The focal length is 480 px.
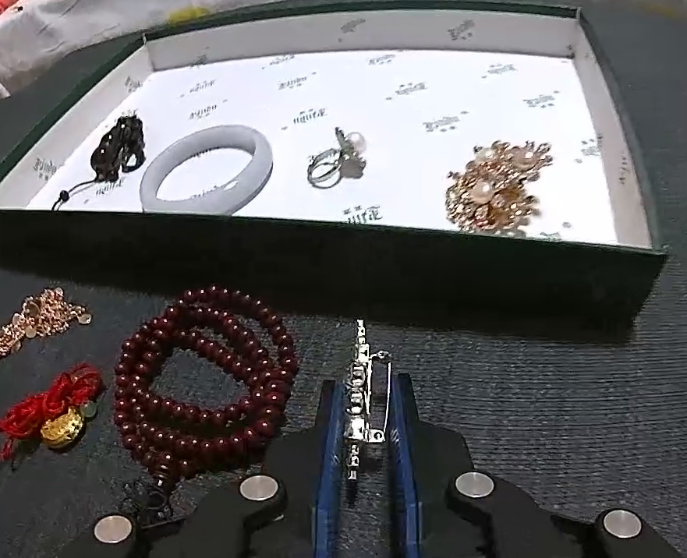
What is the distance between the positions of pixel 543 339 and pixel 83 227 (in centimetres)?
18.1

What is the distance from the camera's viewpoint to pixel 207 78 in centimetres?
31.5

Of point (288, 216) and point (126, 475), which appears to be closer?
point (126, 475)

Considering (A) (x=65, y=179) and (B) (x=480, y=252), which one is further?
(A) (x=65, y=179)

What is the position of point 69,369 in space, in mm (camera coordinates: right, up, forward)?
(-110, -36, 167)

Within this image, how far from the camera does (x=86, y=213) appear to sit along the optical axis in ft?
0.56

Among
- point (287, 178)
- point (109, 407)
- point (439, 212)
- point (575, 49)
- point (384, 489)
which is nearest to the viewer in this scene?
point (384, 489)

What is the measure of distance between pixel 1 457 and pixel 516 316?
0.20m

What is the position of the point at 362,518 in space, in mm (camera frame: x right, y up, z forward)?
(4, -65, 118)

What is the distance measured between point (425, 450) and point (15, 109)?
523 millimetres

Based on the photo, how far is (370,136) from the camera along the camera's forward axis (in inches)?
8.95

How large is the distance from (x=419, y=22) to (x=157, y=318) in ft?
0.79

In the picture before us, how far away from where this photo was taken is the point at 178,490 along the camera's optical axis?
13.0cm

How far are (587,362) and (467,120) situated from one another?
0.14 m

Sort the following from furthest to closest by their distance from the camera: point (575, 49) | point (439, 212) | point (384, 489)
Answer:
point (575, 49), point (439, 212), point (384, 489)

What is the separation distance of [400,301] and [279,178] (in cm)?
9.2

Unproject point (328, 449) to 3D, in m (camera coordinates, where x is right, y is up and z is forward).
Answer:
(-0.003, -0.035, 0.093)

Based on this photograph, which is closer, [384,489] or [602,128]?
[384,489]

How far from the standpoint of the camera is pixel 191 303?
167 millimetres

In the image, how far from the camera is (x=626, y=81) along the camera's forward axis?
0.790 feet

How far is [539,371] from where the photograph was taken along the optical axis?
0.14m

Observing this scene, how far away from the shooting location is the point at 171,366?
161mm

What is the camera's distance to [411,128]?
0.23 metres
